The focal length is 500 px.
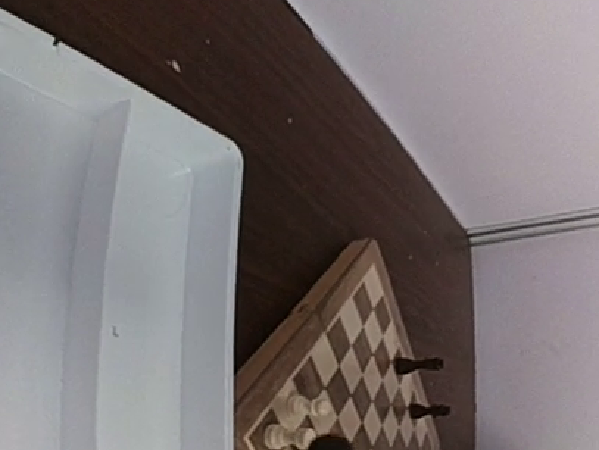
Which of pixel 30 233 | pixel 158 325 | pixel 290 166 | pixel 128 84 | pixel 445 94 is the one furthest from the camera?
pixel 445 94

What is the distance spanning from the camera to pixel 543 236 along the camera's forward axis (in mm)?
923

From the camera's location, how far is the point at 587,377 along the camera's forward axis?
0.757 meters

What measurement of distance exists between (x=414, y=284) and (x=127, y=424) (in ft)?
1.509

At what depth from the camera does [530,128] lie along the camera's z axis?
2.189 feet

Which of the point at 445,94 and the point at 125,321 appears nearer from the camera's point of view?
the point at 125,321

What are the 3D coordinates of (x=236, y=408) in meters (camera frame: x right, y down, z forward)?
(-0.038, 0.108, 0.278)

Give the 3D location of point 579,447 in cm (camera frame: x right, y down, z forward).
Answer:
(49.0, 38.2, 70.8)

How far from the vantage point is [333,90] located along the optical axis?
52.8 cm

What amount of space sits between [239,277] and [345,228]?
0.575 feet

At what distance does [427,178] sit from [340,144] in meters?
0.286

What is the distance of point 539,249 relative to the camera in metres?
0.915

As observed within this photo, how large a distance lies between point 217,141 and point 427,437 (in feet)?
1.374

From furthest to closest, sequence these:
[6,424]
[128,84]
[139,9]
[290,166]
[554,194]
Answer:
1. [554,194]
2. [290,166]
3. [139,9]
4. [128,84]
5. [6,424]

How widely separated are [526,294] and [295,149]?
66.7cm

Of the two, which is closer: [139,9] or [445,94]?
[139,9]

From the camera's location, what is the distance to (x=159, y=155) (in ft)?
0.961

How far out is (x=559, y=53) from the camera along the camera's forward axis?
52.8cm

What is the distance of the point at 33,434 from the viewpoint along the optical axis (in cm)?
19.0

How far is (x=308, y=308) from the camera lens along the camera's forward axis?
38.0 centimetres

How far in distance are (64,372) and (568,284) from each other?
35.41 inches

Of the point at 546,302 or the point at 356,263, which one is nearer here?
the point at 356,263

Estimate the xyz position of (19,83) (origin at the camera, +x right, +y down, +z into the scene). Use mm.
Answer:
(-140, -74, 216)
